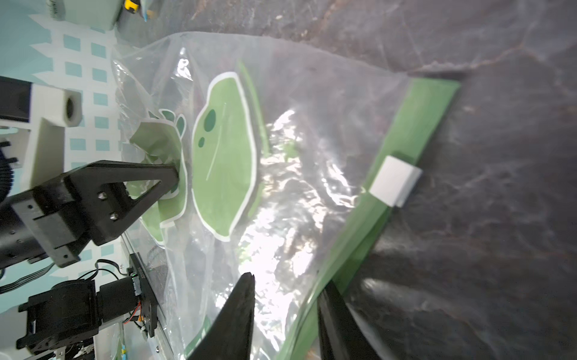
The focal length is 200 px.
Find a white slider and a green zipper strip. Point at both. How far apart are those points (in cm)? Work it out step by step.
White slider: at (395, 180), depth ≈ 7.6 cm
Green zipper strip: at (415, 125), depth ≈ 7.3 cm
Difference in the image plane ≈ 2.0 cm
Depth difference = 7.6 − 7.3 = 0.3 cm
Distance = √(difference in the image plane² + depth difference²) = √(2.0² + 0.3²) = 2.0 cm
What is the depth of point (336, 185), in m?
0.10
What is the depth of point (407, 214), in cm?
7.7
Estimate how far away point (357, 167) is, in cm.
8.9
